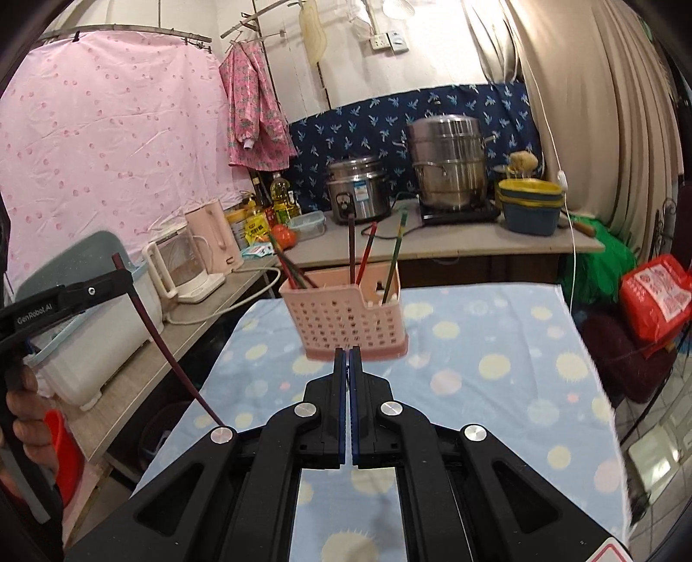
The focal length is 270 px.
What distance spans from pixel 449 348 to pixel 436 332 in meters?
0.05

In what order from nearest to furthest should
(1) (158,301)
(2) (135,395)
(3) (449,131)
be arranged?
(2) (135,395) → (1) (158,301) → (3) (449,131)

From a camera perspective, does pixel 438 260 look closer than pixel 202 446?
No

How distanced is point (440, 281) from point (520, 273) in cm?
28.4

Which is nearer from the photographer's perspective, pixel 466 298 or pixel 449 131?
pixel 466 298

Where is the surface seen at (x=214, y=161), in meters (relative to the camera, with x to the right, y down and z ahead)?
(-0.623, -0.602, 1.035)

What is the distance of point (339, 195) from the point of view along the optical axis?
0.99 m

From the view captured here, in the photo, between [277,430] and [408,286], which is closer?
[277,430]

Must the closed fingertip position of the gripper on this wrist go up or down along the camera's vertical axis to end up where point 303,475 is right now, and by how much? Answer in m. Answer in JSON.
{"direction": "down", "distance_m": 0.195}

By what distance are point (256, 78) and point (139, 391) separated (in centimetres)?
132.2

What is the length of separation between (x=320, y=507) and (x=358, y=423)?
265 millimetres

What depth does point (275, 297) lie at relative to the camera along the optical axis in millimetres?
923

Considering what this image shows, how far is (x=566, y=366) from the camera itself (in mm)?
296

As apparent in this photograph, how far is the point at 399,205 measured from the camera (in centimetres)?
119.0

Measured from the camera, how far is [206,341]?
0.72m

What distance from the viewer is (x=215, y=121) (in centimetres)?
98.3

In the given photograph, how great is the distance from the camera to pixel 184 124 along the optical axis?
2.678 feet

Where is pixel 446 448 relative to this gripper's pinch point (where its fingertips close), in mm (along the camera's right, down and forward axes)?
(28, 10, -63)

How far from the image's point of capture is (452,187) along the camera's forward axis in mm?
777

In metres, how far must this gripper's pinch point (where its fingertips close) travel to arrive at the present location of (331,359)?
0.34

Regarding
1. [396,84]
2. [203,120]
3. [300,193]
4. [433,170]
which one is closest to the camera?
[433,170]

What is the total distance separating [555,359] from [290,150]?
51.26 inches

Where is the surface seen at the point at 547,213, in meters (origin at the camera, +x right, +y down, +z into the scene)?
(0.566, -0.221, 0.584)

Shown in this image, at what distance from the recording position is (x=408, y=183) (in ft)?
3.90

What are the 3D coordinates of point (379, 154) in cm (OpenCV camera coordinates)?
(14.6, -63.0, 112.6)

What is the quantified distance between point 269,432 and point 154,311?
25.76 inches

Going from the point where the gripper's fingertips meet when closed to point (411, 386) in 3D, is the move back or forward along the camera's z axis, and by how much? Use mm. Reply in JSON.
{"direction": "forward", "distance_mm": 239}
